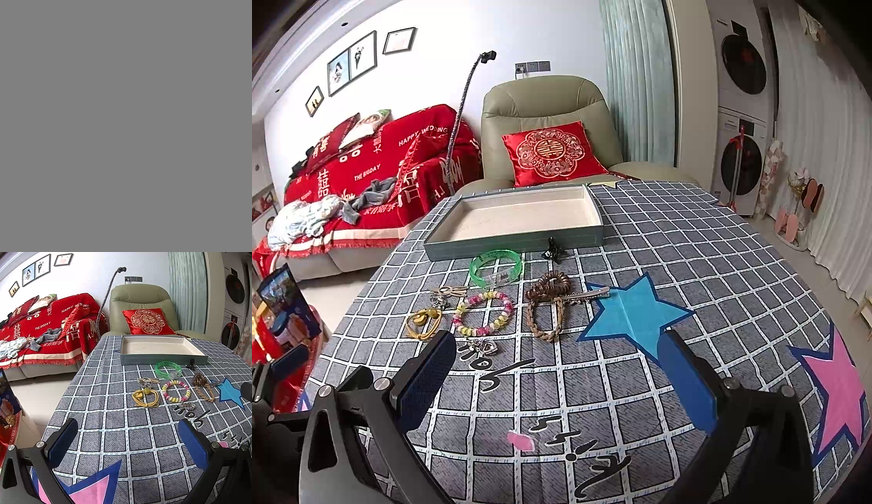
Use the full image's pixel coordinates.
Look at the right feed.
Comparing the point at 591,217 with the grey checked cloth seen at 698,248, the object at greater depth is the point at 591,217.
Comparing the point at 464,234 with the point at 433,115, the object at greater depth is the point at 433,115.
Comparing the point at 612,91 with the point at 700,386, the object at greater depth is the point at 612,91.
